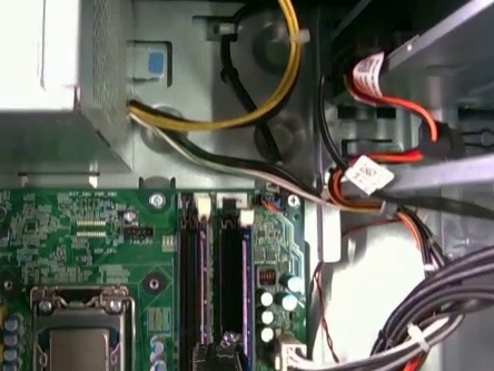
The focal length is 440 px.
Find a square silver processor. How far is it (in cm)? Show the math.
Location: (77, 351)
Edge pixels: (49, 362), (108, 362)
Apparent span = 108 - 49 = 59 px
Actual span ≈ 2.9 cm
Distance = focal length * actual span / apparent span = 440 * 2.9 / 59 = 21.6 cm
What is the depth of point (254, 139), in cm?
24.8
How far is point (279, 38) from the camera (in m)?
0.253
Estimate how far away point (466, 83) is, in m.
0.203
